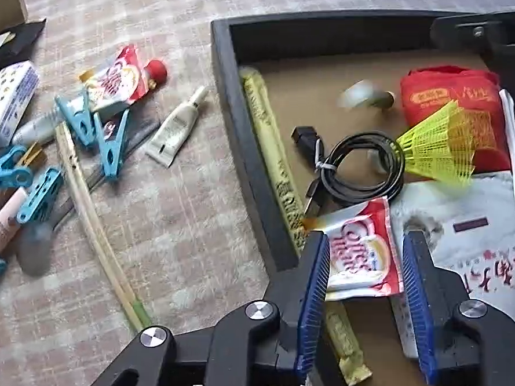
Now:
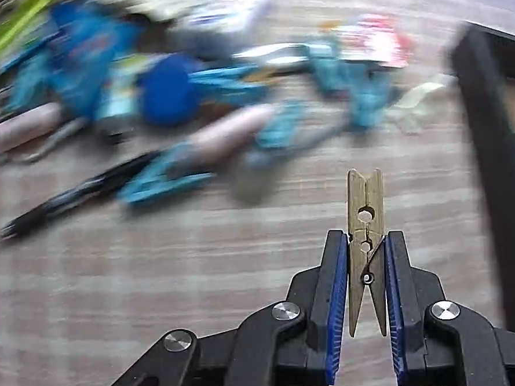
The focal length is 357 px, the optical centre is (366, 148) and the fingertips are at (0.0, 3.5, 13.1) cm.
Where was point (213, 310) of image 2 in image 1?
[35, 370]
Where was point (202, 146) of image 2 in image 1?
out of view
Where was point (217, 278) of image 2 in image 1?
[30, 344]
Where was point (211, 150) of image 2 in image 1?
out of view
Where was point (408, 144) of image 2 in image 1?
[163, 178]
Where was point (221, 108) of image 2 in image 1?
[7, 193]
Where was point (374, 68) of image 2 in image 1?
[124, 107]
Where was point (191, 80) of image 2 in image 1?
out of view
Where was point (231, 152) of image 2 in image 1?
[13, 234]
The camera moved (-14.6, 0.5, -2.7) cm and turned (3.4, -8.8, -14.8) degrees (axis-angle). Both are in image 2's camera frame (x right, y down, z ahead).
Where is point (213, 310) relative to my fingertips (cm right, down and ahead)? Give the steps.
In image 1: (35, 370)
Lens distortion: too large to triangulate
Depth: about 17.5 cm
Right of the camera: about -8.8 cm
Down from the camera: about 9.2 cm
From the fingertips = (right, down, depth) - fingertips = (-8.8, 9.2, 17.5) - (0.0, 3.5, 13.1) = (-8.8, 5.7, 4.4) cm
Between the fingers? no
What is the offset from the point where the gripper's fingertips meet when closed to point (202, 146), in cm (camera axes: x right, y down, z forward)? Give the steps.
In image 1: out of view, so can't triangulate
Depth: about 19.7 cm
Right of the camera: about -9.8 cm
Down from the camera: about -0.1 cm
From the fingertips = (right, down, depth) - fingertips = (-9.8, -0.1, 19.7) - (0.0, 3.5, 13.1) = (-9.8, -3.6, 6.6) cm
Between the fingers? no
